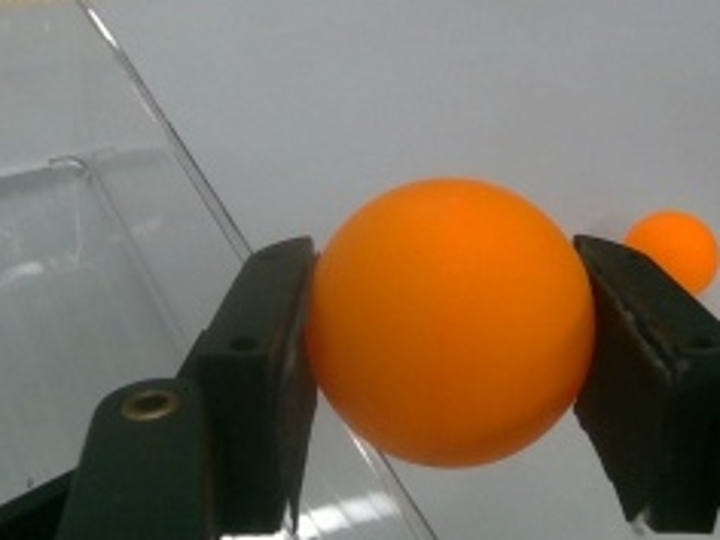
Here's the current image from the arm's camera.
**Question:** What's the spatial distance between the spot at column 422, row 337 and the spot at column 7, row 138 (cm)? Number only.
**Answer:** 23.3

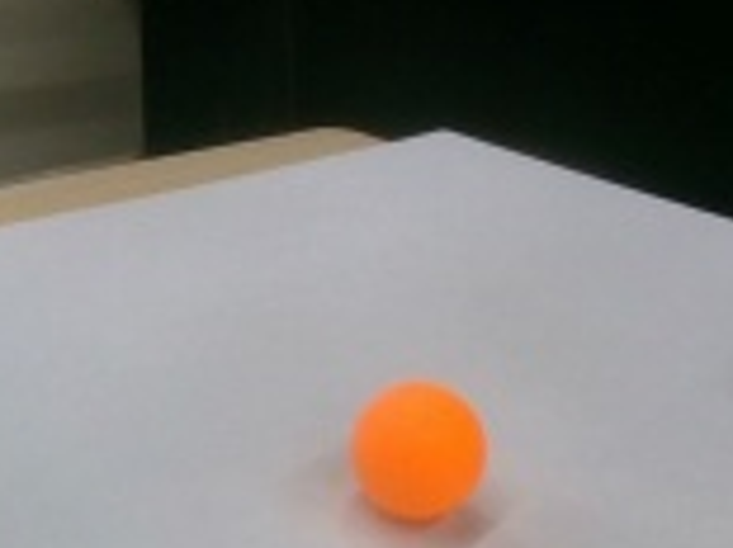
**Question:** What's the spatial distance between the spot at column 87, row 470 and the spot at column 352, row 139 (cm)? Number only.
**Answer:** 48.1

